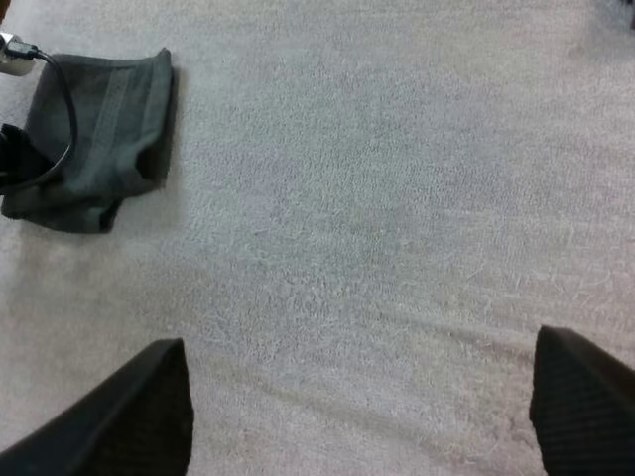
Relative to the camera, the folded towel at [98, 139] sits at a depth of 56.4 cm.
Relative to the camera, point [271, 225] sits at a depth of 48.1 cm.
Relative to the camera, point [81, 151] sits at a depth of 56.7 cm.
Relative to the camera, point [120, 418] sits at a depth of 8.1 cm.
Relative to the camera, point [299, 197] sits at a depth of 47.9 cm.
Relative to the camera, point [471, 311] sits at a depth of 40.3 cm.
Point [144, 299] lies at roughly 50.4 cm from the camera.
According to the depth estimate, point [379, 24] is 50.0 cm from the camera.
